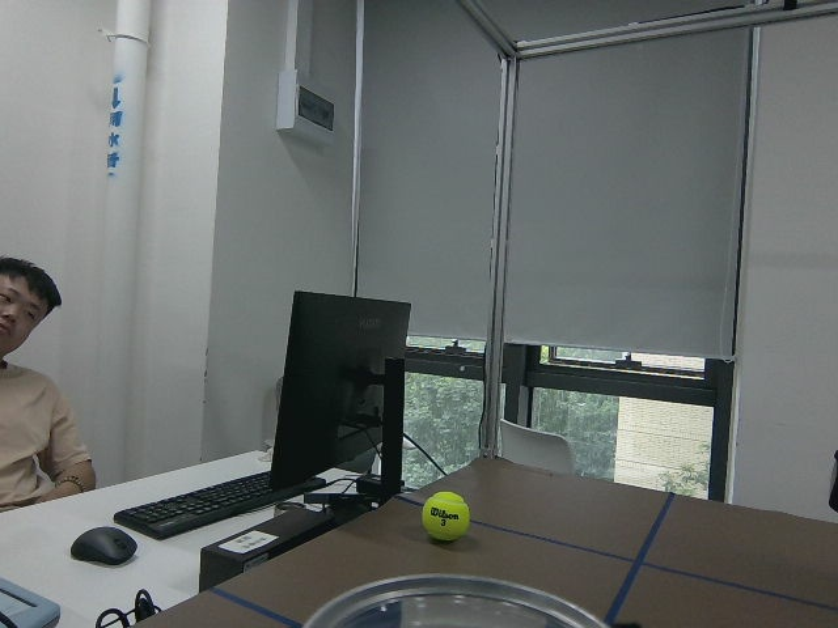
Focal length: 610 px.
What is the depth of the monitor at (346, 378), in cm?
112.6
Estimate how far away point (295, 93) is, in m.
2.513
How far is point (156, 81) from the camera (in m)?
2.388
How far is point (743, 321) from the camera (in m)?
2.093
